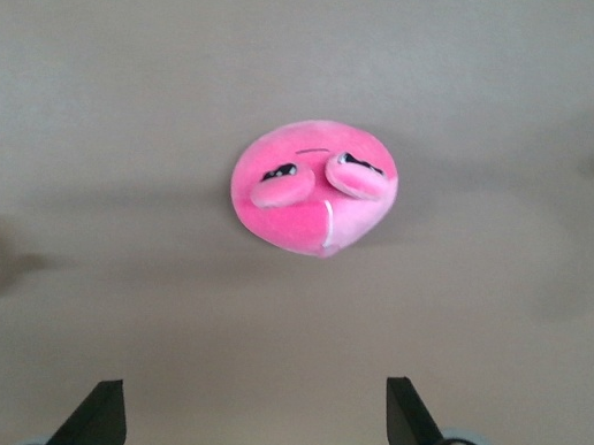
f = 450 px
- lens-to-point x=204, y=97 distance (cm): 57.1
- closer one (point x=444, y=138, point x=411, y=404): point x=411, y=404
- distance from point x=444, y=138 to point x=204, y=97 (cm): 31.2
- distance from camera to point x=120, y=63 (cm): 56.5
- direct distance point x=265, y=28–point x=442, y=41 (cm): 21.8
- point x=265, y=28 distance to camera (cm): 55.1
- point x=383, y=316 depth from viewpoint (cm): 62.5
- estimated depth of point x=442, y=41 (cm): 54.6
